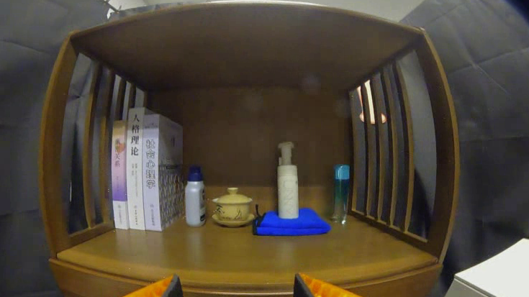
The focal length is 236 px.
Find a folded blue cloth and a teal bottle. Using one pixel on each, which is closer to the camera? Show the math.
Folded blue cloth: at (292, 224), depth ≈ 41.1 cm
Teal bottle: at (340, 191), depth ≈ 46.5 cm
Comparison: 41.1 < 46.5
Answer: folded blue cloth
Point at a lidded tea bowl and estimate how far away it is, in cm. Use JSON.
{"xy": [233, 208], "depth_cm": 44.8}
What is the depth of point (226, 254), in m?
0.324
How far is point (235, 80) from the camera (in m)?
0.499
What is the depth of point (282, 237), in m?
0.392
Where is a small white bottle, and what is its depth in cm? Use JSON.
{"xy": [196, 198], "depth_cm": 45.2}
